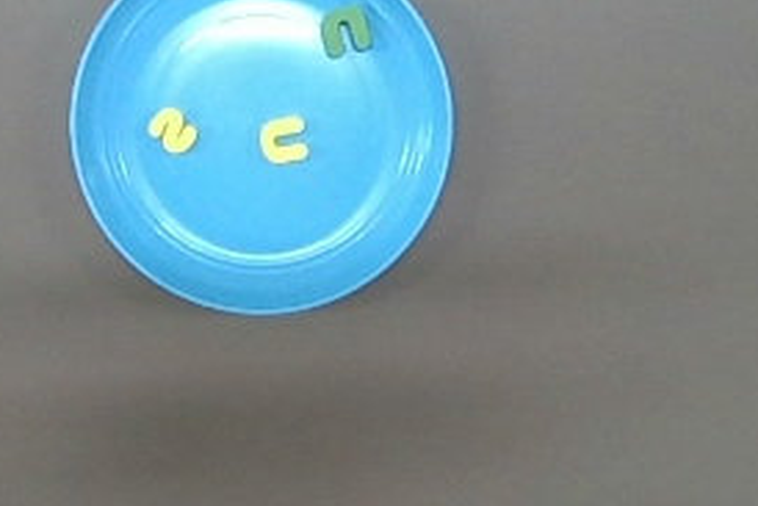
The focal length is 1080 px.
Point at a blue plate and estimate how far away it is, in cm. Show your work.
Pixel: (261, 120)
Opposite edges: (70, 124), (452, 124)
Span in the image = 452 - 70 = 382 px
Actual span ≈ 19.8 cm
Distance = focal length · actual span / span in the image = 1080 · 19.8 / 382 = 56.0 cm
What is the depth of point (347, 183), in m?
0.575
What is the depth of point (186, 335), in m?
0.596
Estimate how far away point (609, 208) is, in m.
0.583
